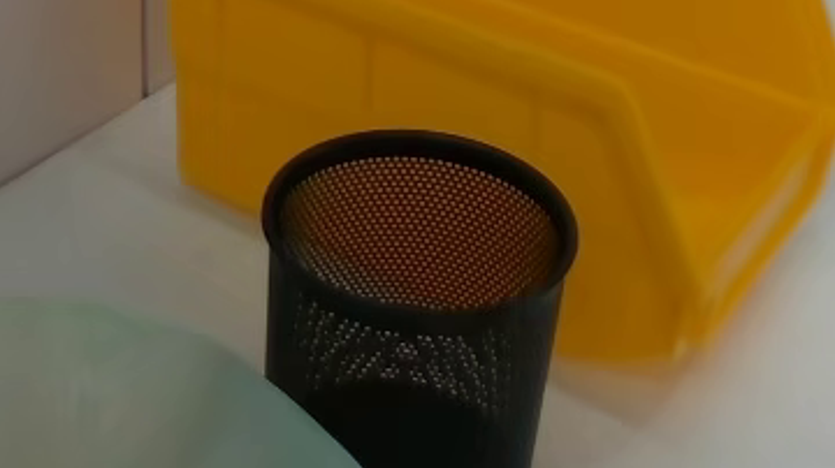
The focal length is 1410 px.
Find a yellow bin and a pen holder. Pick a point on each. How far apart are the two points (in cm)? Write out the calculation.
Yellow bin: pixel (506, 56), depth ≈ 41.7 cm
Pen holder: pixel (418, 334), depth ≈ 34.5 cm
Difference across the image ≈ 8.1 cm
Depth difference = 41.7 - 34.5 = 7.2 cm
Distance = √(difference across the image² + depth difference²) = √(8.1² + 7.2²) = 10.8 cm
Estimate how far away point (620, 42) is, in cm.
53.9
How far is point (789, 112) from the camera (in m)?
0.505
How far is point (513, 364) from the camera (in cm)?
36.0
